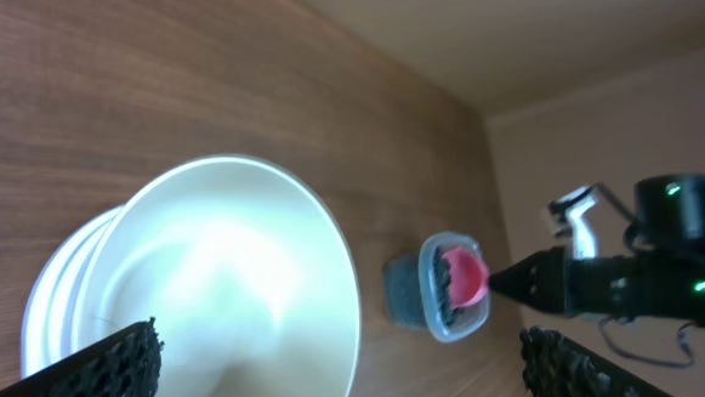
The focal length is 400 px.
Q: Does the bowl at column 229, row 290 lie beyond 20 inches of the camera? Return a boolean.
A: False
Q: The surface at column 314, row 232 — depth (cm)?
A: About 26.1 centimetres.
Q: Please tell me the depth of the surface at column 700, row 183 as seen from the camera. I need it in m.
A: About 0.325 metres.
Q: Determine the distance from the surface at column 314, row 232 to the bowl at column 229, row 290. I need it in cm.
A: About 6.9 centimetres.
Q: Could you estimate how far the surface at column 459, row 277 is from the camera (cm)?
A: About 48.1 centimetres.
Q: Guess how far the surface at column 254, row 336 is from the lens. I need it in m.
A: About 0.265 metres.
